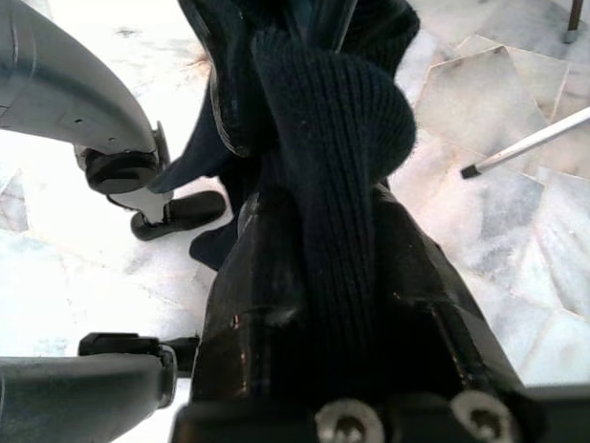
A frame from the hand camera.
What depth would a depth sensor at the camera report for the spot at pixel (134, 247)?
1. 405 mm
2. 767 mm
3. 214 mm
2. 767 mm
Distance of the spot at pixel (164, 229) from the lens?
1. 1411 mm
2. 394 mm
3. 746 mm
3. 746 mm
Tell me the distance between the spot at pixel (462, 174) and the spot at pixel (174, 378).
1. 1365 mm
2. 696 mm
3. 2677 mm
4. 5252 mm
2. 696 mm
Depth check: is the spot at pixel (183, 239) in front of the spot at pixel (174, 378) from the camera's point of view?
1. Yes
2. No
2. No
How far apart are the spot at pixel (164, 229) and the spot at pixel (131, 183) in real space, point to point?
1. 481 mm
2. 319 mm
2. 319 mm
